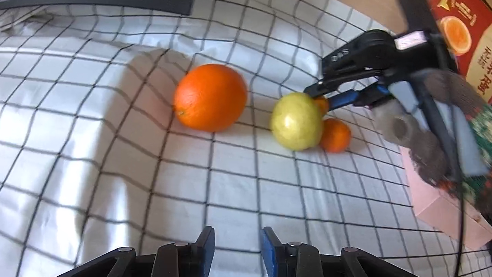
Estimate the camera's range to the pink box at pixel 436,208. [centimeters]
26.9
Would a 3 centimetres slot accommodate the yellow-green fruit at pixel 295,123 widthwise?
No
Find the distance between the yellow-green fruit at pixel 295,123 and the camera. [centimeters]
26.0
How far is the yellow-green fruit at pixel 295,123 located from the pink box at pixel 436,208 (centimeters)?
23.5
